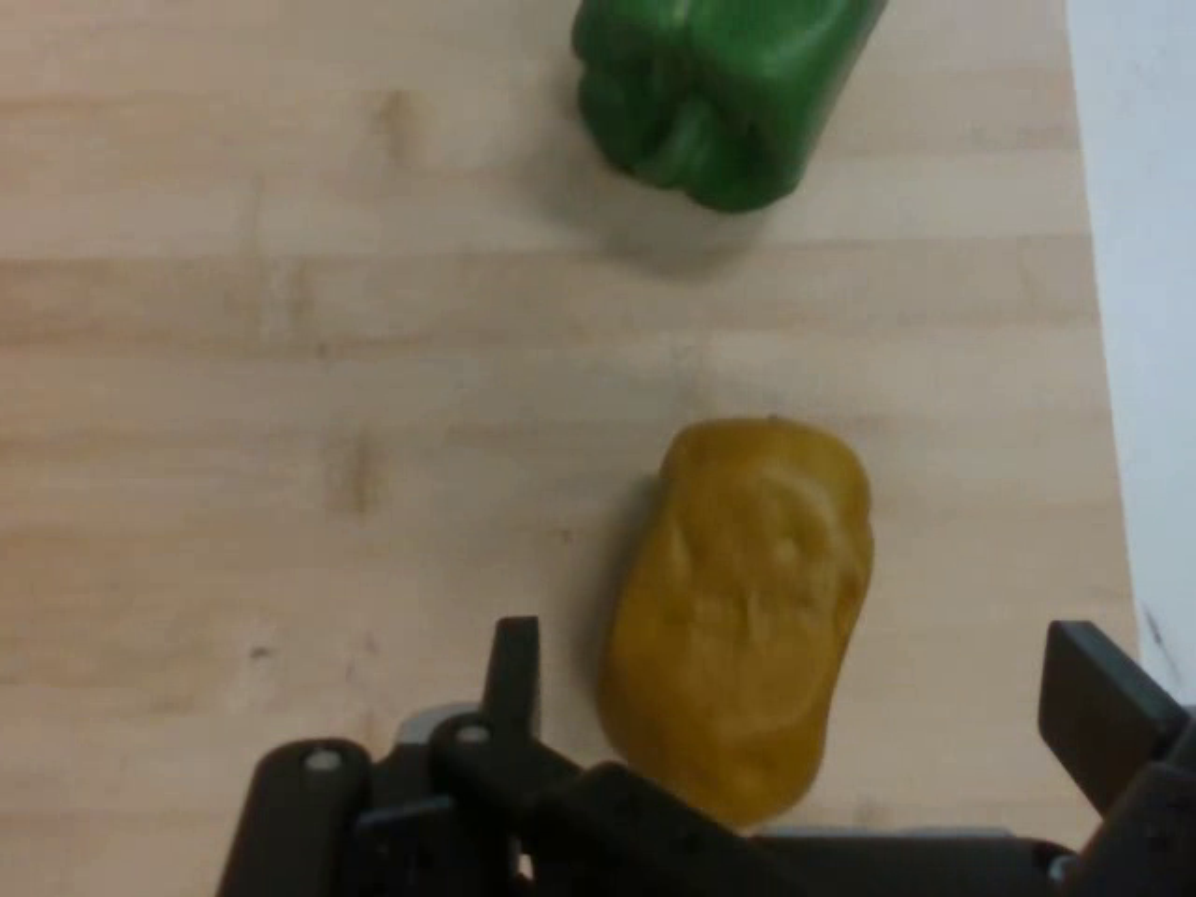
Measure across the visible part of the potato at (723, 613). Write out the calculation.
True size ≈ 5.2 cm
Endpoints: (620, 585), (847, 647)
Size in the image = √((847 - 620)² + (647 - 585)²) = 235 px
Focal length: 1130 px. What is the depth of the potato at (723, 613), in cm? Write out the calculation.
Distance = focal length · true size / size in the image = 1130 · 5.2 / 235 = 25.0 cm
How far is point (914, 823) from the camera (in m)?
0.28
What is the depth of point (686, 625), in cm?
24.6
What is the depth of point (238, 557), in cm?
29.6
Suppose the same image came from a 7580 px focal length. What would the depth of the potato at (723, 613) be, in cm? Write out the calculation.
Distance = focal length · true size / size in the image = 7580 · 5.2 / 235 = 167.7 cm
